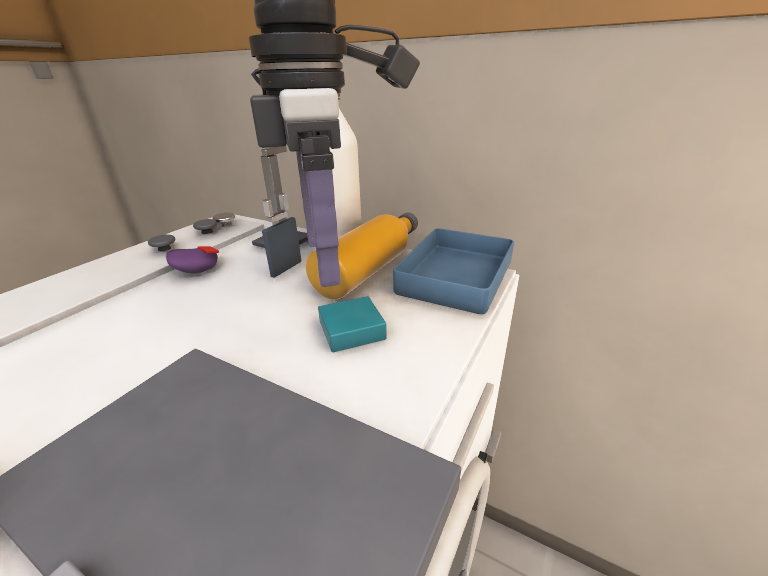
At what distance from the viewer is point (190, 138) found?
95.5 cm

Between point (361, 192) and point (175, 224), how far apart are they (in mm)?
714

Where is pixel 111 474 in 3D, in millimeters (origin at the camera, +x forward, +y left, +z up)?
(239, 174, -119)

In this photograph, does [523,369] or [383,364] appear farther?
[523,369]

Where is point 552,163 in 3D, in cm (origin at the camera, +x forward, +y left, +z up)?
(58.2, -26.2, 19.4)

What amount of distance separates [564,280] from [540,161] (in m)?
0.209

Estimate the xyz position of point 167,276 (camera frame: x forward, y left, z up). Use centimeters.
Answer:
(53.2, 30.8, 1.6)

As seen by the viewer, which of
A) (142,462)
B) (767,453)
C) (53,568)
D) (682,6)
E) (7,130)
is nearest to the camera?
(53,568)

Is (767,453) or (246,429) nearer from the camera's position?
(246,429)

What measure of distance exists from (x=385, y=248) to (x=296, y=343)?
0.592 feet

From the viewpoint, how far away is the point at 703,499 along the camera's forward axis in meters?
0.711

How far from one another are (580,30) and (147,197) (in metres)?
1.208

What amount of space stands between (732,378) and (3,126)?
5.515 feet

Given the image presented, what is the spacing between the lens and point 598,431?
2.482ft

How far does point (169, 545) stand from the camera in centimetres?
20.2

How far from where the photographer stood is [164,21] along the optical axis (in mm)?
823

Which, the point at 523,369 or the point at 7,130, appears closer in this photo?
the point at 523,369

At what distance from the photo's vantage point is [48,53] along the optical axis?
1008 mm

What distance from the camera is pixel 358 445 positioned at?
254 millimetres

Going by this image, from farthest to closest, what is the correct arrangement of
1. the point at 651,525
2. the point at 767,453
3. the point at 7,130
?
the point at 7,130
the point at 651,525
the point at 767,453

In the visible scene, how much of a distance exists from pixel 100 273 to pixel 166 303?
0.141m

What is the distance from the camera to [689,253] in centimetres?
54.8

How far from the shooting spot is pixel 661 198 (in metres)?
0.534
